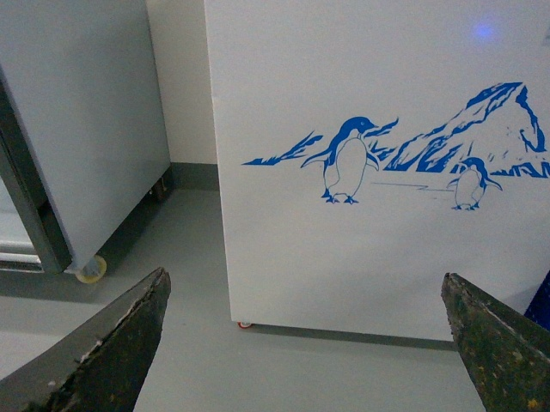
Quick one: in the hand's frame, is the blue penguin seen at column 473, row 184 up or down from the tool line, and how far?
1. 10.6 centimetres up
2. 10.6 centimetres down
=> 2
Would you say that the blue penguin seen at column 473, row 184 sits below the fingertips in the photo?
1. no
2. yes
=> 1
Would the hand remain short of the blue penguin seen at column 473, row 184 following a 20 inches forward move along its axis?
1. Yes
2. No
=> 2
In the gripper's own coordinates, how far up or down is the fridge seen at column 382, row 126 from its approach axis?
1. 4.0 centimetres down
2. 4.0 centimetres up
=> 1
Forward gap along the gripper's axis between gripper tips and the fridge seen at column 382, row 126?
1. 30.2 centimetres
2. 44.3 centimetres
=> 1
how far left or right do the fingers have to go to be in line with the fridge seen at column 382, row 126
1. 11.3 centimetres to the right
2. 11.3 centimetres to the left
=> 1
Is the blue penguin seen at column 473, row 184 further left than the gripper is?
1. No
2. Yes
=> 1
